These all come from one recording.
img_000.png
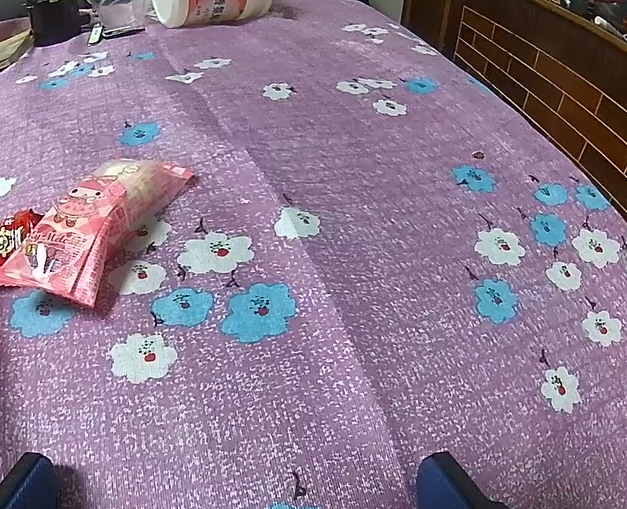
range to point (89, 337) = 13 cm
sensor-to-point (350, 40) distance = 37 cm
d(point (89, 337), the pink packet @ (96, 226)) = 4 cm
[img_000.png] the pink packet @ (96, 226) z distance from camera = 14 cm
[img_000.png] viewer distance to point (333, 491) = 10 cm
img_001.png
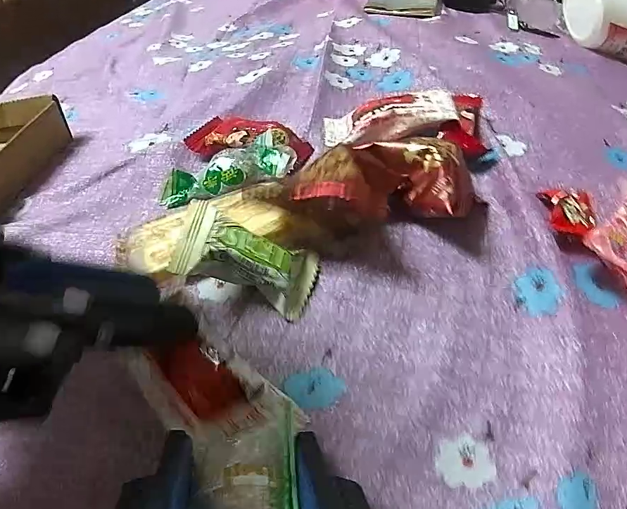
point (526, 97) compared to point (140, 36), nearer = point (526, 97)
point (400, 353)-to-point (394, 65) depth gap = 15 cm
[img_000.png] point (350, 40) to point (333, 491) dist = 38 cm
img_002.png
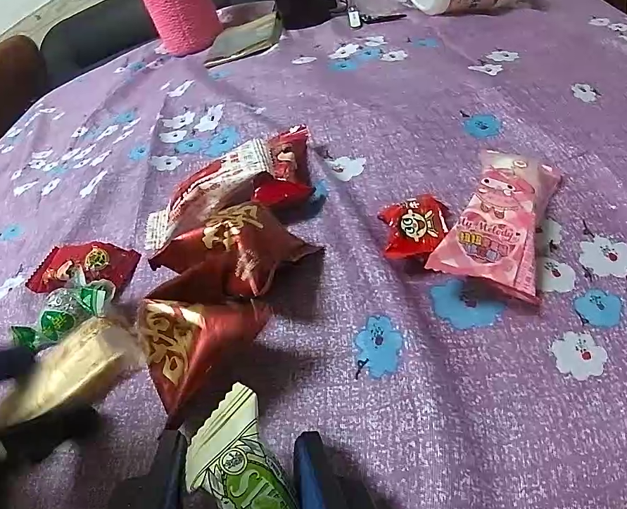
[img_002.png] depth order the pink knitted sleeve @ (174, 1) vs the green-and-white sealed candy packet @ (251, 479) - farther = the pink knitted sleeve
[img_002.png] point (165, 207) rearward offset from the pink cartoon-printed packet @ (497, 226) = 9 cm
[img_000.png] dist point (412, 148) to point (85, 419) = 21 cm
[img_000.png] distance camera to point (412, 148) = 23 cm
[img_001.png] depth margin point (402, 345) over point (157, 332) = 3 cm
